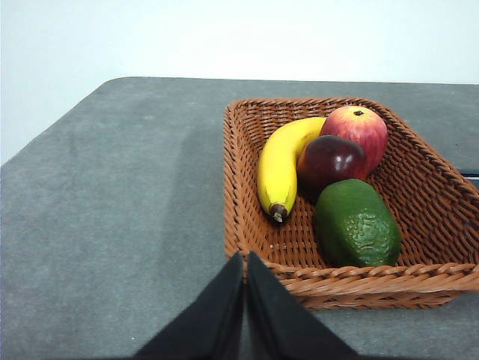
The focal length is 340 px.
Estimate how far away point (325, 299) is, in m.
0.23
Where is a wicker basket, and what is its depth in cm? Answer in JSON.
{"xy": [432, 202], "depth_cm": 28.8}
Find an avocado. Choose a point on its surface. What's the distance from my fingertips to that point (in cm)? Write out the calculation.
Where the fingertips would meet: at (247, 262), depth ≈ 12.3 cm
Avocado: at (358, 234), depth ≈ 23.9 cm
Ahead = object depth - fingertip depth = 23.9 - 12.3 = 11.6 cm
Right of the fingertips ≈ 7.8 cm
Down from the fingertips ≈ 0.8 cm
Distance = √(ahead² + right² + down²) = √(11.6² + 7.8² + 0.8²) = 14.0 cm
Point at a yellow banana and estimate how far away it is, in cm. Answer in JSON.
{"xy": [277, 179], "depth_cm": 29.8}
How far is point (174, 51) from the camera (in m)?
0.69
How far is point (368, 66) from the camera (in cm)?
70.5
